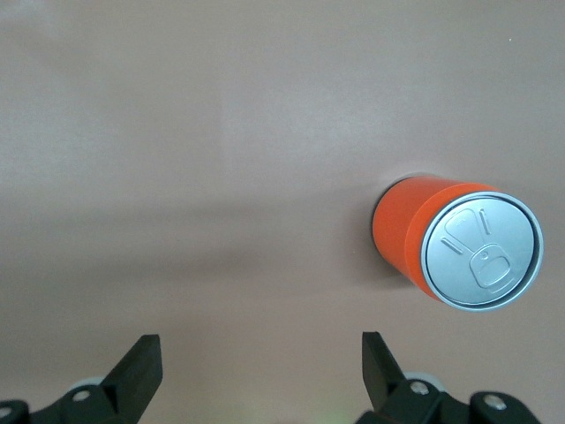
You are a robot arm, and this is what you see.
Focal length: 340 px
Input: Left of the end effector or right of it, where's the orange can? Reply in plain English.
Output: The lateral correction needed for the orange can is to the right.
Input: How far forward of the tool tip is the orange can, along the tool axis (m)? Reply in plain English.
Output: The gripper's remaining advance to be level with the orange can is 0.278 m.
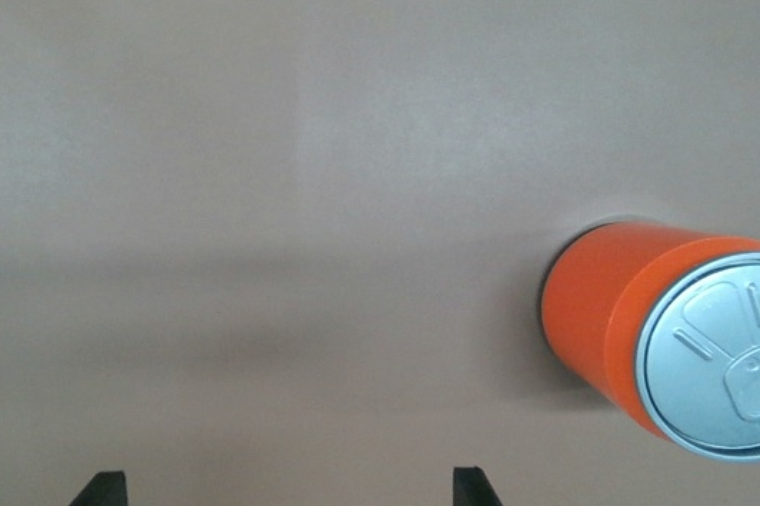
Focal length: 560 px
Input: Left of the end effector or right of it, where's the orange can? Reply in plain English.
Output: The lateral correction needed for the orange can is to the right.
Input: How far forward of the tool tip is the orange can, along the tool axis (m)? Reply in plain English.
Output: The gripper's remaining advance to be level with the orange can is 0.248 m.
